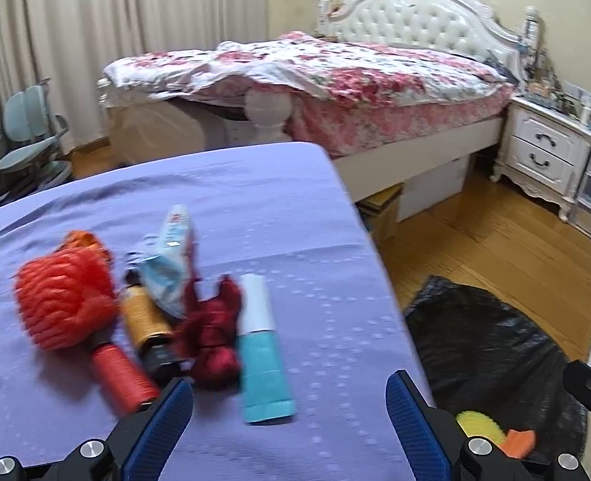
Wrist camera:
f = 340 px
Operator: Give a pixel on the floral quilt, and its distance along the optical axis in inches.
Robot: (338, 76), 29.2 inches
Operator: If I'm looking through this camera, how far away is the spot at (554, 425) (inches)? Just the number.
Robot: 9.6
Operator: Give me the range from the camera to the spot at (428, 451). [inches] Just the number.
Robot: 2.7
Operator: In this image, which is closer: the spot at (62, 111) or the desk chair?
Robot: desk chair
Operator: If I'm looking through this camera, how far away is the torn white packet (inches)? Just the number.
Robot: 7.7
